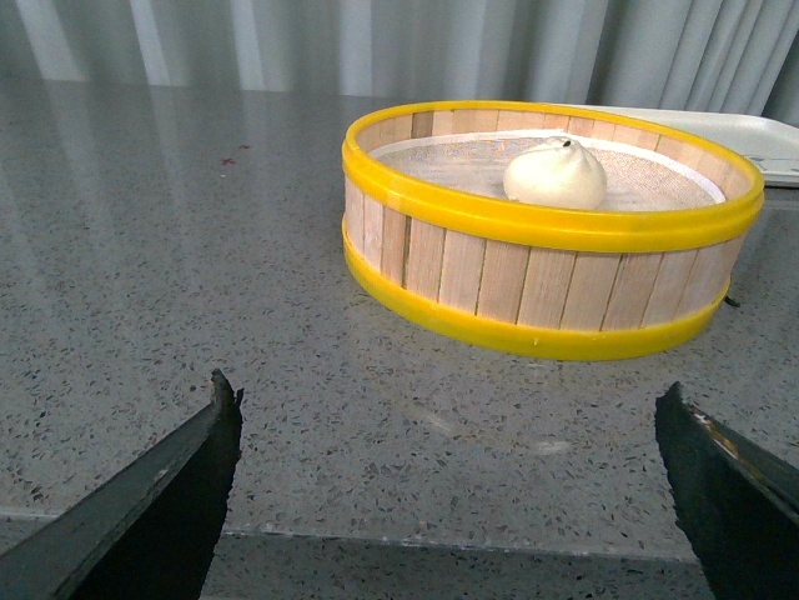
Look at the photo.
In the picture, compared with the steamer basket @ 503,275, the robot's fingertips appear lower.
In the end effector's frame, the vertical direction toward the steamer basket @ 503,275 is down.
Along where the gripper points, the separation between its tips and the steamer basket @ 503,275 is 11 centimetres.
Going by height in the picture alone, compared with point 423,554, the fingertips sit higher.
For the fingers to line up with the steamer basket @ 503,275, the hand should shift 3 centimetres right.
